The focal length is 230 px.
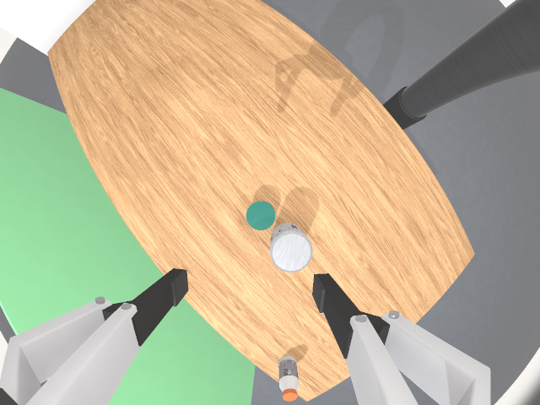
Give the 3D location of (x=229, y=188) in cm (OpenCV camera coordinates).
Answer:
(-8.2, -2.8, 45.7)

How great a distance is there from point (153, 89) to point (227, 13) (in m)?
0.288

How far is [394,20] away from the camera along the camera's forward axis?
3.562 feet

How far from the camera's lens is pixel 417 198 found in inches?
17.75

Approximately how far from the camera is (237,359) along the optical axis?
78.3cm

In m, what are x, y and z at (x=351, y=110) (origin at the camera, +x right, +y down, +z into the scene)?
(0.180, -0.204, 0.450)

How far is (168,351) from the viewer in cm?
54.3

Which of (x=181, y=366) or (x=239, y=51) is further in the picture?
(x=181, y=366)

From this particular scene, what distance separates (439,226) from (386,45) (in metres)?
1.297

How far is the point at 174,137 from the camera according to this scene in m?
0.457

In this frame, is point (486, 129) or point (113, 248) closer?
point (113, 248)

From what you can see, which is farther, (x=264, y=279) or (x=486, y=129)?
(x=486, y=129)

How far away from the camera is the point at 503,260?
1098 millimetres

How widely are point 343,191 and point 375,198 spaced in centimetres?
7.6

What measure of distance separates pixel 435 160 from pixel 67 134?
2024 mm

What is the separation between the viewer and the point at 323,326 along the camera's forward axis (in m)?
0.459

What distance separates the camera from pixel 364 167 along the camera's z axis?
1.483ft
